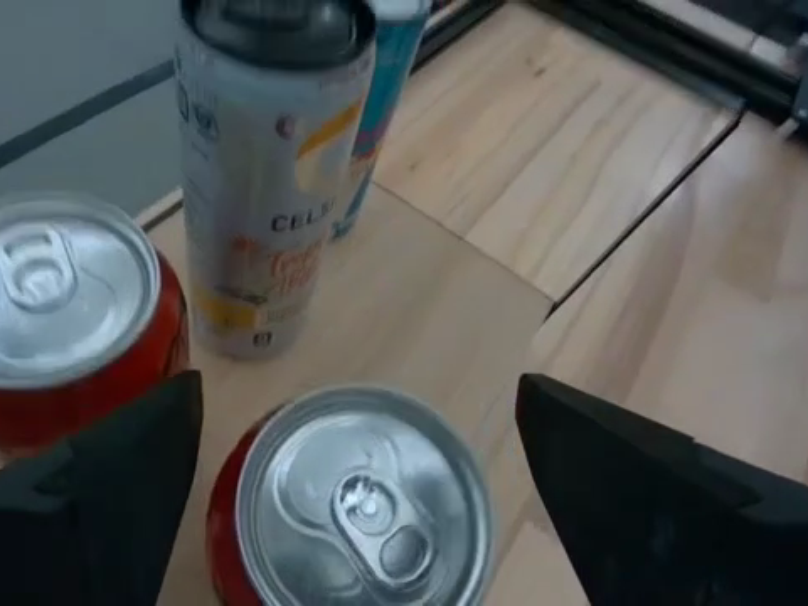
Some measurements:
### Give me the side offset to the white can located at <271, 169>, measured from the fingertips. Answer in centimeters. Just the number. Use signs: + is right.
-2.6

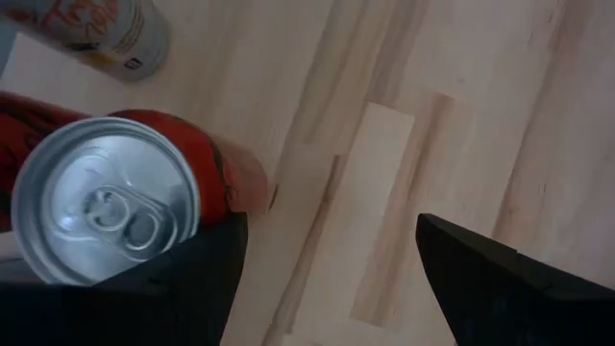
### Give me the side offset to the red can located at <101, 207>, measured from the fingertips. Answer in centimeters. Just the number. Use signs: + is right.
-7.1

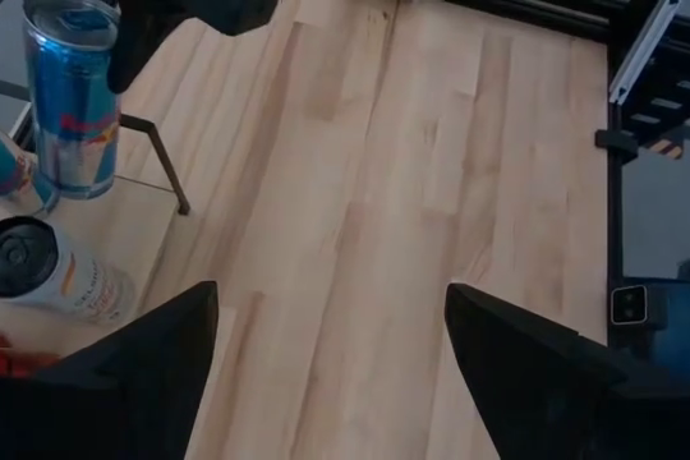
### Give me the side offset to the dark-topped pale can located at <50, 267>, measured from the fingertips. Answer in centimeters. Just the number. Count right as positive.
-17.3

